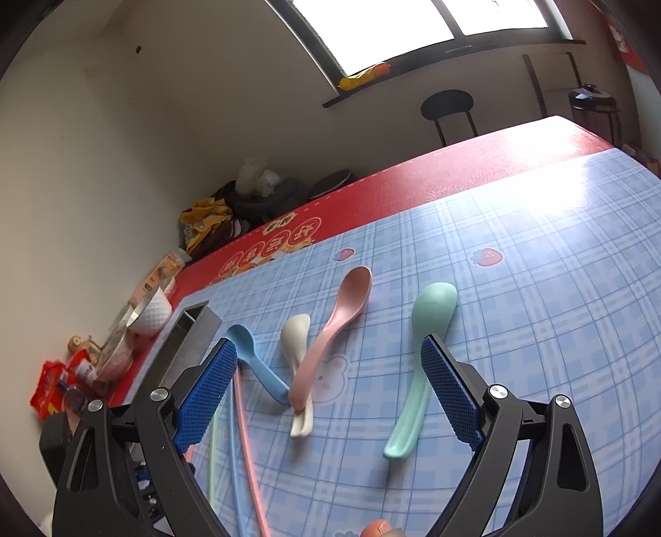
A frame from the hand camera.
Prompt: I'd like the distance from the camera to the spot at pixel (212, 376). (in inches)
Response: That's 3.5 in.

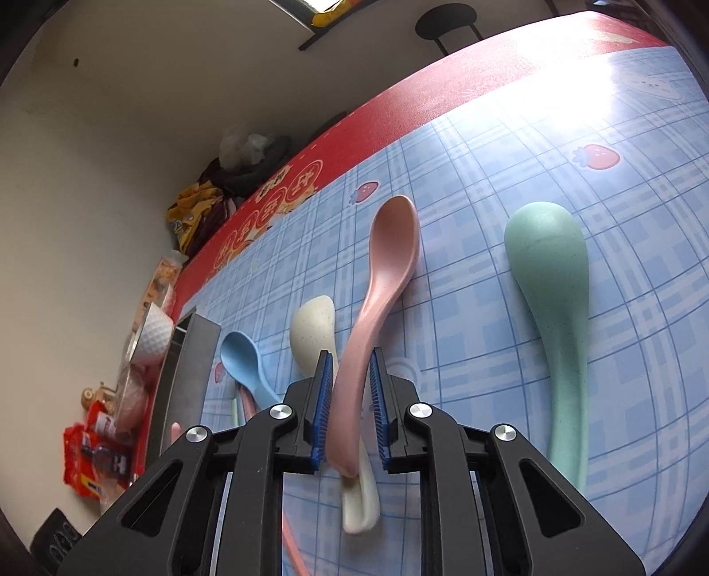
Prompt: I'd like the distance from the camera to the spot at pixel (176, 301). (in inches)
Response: That's 23.7 in.

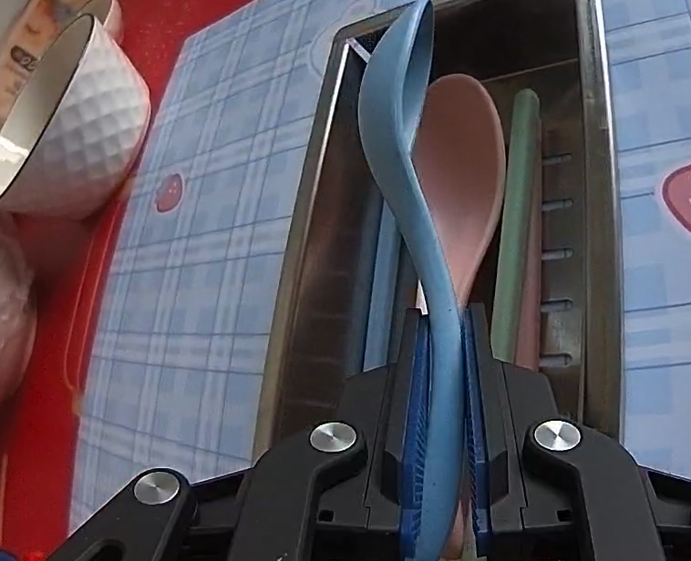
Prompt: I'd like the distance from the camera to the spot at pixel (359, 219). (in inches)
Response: That's 7.3 in.

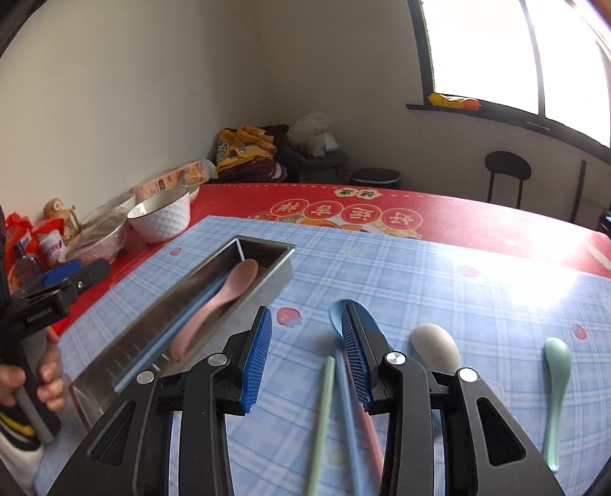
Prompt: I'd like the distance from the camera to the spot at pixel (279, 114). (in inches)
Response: That's 47.4 in.

